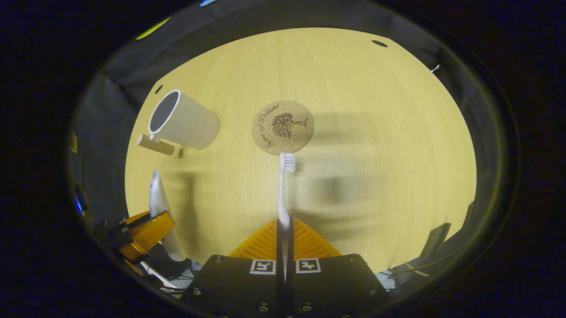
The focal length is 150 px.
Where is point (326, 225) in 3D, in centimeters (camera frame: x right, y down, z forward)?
(5.8, 9.8, 16.9)

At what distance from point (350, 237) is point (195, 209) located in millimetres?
256

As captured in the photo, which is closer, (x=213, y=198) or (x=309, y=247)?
(x=309, y=247)

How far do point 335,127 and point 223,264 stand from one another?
0.212 m

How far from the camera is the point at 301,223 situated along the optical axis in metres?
0.127

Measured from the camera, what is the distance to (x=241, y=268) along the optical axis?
5.7 cm

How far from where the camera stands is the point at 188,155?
0.238 metres

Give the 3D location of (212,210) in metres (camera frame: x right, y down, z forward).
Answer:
(-0.114, 0.091, 0.206)

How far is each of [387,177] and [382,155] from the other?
0.036 meters

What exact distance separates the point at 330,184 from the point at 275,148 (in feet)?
0.305

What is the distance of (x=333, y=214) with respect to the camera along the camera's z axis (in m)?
0.172

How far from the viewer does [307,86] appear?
21.9cm

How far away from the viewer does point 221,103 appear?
0.250 meters

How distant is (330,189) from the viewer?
180mm

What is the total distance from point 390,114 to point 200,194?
1.144ft

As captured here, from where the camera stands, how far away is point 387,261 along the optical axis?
0.429ft

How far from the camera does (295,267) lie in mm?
59

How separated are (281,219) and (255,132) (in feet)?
0.482

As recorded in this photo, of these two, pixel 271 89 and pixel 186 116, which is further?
pixel 271 89

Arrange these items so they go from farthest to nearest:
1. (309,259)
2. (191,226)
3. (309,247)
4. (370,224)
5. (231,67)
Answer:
(231,67), (191,226), (370,224), (309,247), (309,259)

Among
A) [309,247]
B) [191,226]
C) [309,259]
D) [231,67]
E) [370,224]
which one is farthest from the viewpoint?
[231,67]

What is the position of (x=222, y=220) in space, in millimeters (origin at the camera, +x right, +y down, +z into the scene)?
(-95, 108, 198)

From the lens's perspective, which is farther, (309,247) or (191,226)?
(191,226)
